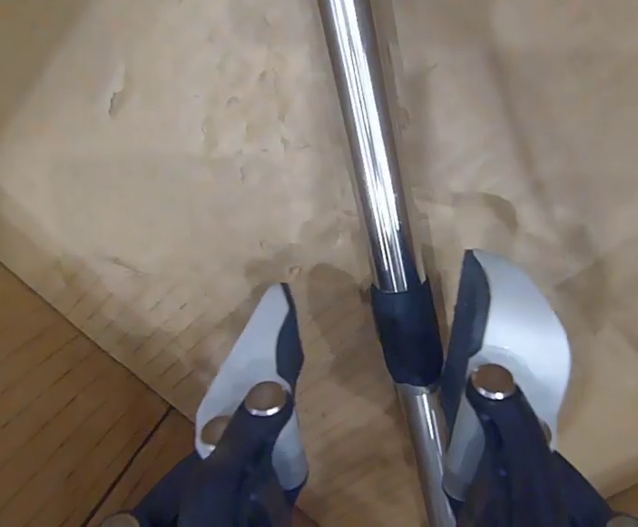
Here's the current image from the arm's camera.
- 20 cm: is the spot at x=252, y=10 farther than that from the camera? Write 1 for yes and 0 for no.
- 0
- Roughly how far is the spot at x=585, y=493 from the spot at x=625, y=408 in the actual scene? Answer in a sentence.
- The distance from the spot at x=585, y=493 to the spot at x=625, y=408 is 12.8 cm.
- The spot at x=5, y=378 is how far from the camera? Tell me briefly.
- The spot at x=5, y=378 sits 16.2 cm from the camera.
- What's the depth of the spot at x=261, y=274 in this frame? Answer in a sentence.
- As far as I can tell, the spot at x=261, y=274 is 16.9 cm from the camera.
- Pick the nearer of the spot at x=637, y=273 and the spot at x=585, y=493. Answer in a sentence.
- Of the spot at x=637, y=273 and the spot at x=585, y=493, the lower depth value goes to the spot at x=585, y=493.
